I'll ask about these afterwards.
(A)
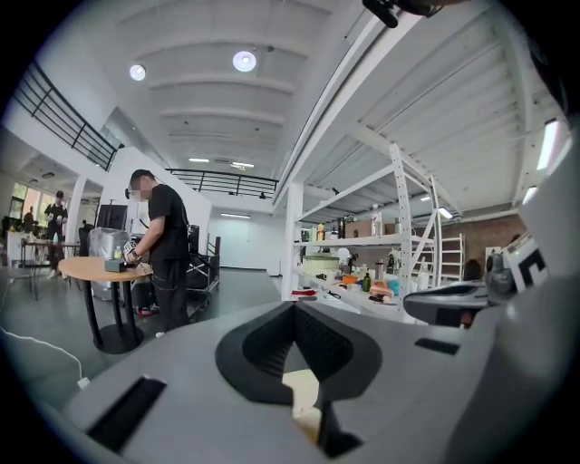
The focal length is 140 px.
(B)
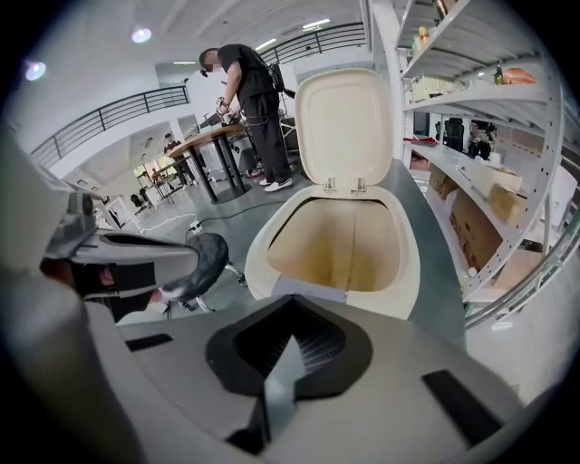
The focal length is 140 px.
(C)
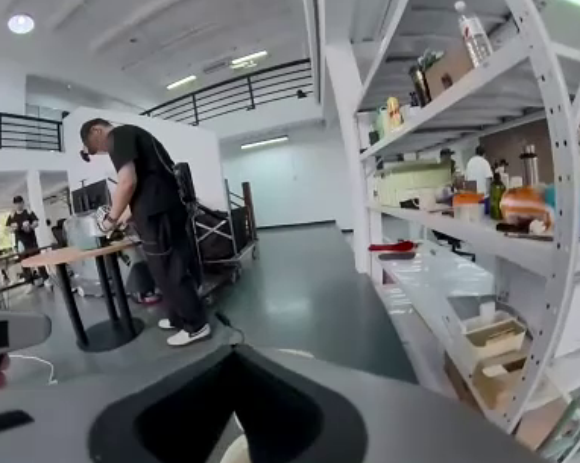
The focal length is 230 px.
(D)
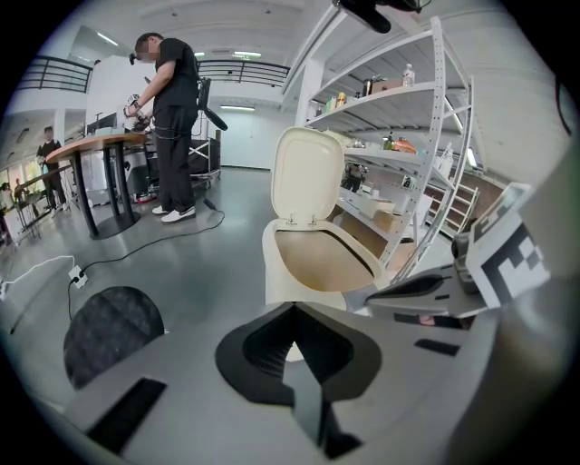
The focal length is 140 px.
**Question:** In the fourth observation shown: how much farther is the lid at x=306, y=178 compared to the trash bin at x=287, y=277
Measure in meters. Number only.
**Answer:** 0.16

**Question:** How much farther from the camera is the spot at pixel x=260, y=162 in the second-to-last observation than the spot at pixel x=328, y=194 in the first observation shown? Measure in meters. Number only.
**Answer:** 2.17

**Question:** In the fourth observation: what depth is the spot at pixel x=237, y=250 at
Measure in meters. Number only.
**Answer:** 0.82

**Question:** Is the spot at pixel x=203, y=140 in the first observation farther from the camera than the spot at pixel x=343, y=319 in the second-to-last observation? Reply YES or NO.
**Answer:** YES

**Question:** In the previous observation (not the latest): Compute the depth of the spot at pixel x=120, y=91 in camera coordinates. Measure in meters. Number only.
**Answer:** 4.77

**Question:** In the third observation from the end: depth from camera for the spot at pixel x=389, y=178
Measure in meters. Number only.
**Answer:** 1.12

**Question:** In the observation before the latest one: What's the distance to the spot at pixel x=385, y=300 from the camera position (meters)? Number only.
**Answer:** 1.97

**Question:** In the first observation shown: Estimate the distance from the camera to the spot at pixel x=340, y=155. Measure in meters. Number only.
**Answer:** 1.94

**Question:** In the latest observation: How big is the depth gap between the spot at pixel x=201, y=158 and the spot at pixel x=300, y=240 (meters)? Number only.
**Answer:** 1.37

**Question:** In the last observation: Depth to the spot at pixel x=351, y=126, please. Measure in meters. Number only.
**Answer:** 1.32

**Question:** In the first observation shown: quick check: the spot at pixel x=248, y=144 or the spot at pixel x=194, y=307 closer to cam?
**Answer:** spot at pixel x=194, y=307

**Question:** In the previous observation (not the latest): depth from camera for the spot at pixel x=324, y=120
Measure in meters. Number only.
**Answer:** 4.57

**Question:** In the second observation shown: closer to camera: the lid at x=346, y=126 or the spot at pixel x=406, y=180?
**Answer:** lid at x=346, y=126

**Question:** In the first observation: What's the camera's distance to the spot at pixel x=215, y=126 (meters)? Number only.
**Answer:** 3.89

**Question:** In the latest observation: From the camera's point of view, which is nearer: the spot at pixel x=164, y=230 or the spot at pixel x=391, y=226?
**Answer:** spot at pixel x=391, y=226

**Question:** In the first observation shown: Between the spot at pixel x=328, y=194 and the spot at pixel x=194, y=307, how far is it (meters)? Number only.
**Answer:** 3.28

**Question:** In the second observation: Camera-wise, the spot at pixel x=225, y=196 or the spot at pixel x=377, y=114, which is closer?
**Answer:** spot at pixel x=377, y=114

